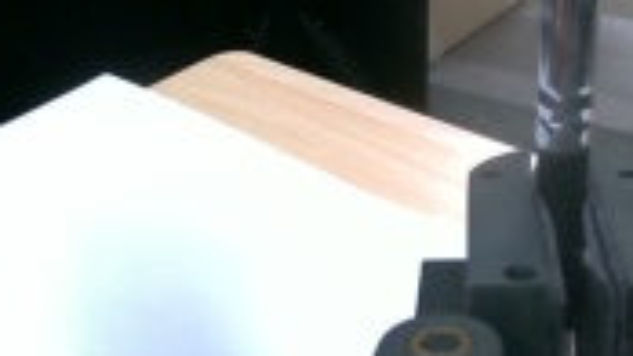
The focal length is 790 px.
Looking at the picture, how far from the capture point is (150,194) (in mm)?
461

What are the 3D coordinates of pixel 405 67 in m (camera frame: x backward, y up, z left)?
(-1.403, 0.197, -0.161)

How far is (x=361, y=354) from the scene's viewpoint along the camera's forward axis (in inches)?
12.99

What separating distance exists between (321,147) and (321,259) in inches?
5.36

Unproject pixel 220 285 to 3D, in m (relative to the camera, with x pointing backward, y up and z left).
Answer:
(-0.385, -0.050, 0.042)

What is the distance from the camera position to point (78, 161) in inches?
19.95

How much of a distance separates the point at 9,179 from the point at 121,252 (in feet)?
0.398

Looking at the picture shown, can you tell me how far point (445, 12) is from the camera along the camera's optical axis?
6.269 feet

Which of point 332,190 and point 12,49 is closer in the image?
point 332,190

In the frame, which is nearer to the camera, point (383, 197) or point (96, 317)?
point (96, 317)

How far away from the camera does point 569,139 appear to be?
0.088 m

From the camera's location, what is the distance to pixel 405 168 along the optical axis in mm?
473

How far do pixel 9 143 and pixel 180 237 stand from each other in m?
0.178

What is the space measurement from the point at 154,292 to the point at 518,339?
1.090 ft

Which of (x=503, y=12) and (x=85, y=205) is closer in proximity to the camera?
(x=85, y=205)

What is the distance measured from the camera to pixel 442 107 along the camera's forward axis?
6.041 feet

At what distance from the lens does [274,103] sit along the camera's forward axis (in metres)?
0.569
